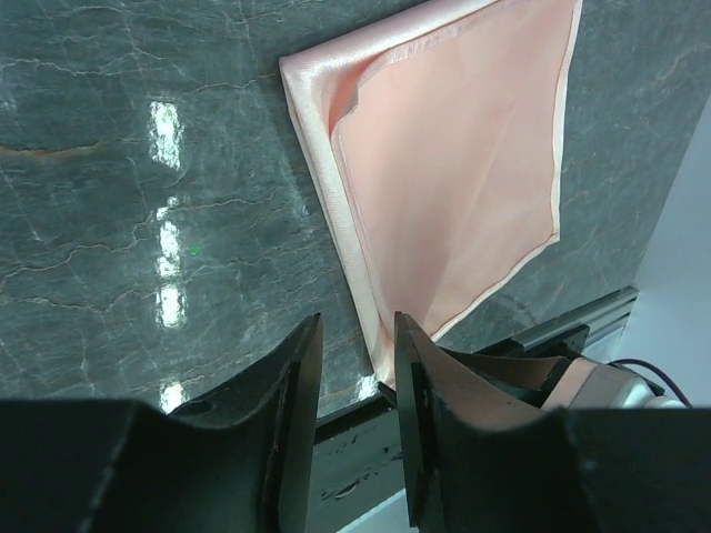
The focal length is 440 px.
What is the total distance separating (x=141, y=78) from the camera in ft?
0.53

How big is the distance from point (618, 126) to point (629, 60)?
0.06 m

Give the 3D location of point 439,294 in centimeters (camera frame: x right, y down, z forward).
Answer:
(6.1, 2.1, 34.4)

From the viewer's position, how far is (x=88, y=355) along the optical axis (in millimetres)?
188

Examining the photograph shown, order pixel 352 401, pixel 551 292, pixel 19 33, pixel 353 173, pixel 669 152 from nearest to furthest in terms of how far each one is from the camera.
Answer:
pixel 19 33
pixel 353 173
pixel 352 401
pixel 551 292
pixel 669 152

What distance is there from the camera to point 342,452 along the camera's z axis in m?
0.34

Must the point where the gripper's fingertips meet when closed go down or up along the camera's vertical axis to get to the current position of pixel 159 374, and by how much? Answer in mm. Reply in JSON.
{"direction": "down", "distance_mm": 34}

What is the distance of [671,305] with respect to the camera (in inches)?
27.99

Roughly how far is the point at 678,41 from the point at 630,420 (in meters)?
0.59

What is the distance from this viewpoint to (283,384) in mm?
87

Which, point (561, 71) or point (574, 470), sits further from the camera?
point (561, 71)

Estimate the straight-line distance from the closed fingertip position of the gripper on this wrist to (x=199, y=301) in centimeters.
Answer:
10.1

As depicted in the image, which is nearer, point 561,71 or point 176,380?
point 176,380

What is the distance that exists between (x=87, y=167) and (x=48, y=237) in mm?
30

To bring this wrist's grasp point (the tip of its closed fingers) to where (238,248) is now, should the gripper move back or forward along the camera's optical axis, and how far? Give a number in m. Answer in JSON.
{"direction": "forward", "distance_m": 0.067}

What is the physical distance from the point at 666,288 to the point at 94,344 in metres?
0.81

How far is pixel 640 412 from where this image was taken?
1.36 inches

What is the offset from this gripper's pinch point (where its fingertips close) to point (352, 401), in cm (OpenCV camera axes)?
(-0.5, 8.2, 17.9)

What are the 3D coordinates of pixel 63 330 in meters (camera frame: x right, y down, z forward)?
(-0.123, 0.026, 0.178)

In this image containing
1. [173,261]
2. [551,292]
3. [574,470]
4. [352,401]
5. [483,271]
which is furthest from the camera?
[551,292]

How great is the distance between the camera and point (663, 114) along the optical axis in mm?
519

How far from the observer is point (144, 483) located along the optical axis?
38mm

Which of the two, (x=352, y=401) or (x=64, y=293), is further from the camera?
(x=352, y=401)

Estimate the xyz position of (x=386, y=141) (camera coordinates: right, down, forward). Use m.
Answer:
(0.014, -0.073, 0.250)

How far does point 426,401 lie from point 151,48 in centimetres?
16.0

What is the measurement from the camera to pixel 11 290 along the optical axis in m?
0.16

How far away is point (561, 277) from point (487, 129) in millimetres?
261
